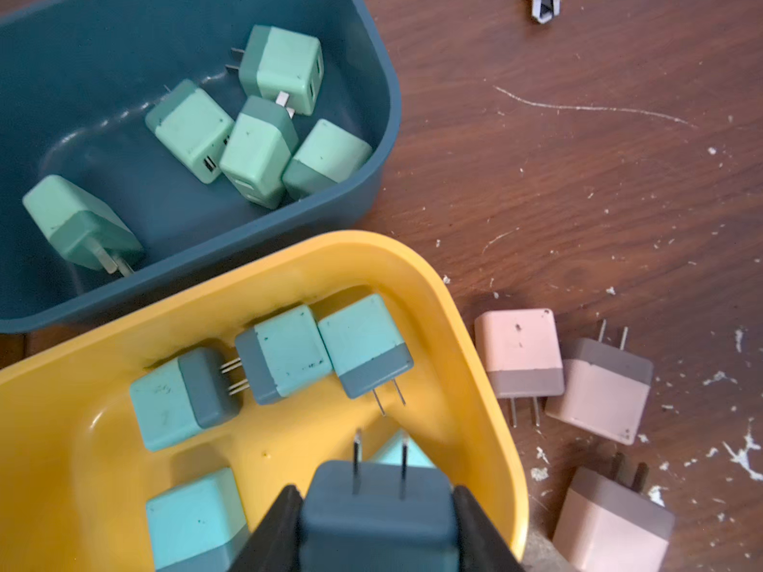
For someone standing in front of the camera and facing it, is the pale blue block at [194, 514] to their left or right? right
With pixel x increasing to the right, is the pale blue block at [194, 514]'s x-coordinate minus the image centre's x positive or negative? negative
